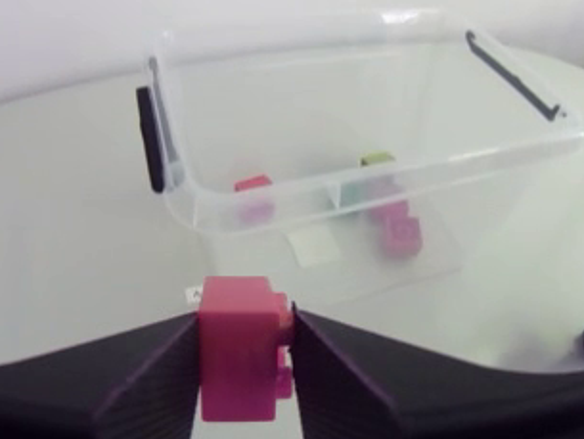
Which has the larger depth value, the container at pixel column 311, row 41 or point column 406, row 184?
The container at pixel column 311, row 41.
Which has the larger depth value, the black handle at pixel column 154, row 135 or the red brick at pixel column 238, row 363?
The black handle.
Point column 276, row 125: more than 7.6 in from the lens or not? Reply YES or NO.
YES.
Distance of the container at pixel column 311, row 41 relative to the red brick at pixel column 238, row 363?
About 28.8 cm.
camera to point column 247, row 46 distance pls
About 31.3 cm.
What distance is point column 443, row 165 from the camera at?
About 20.9 cm.
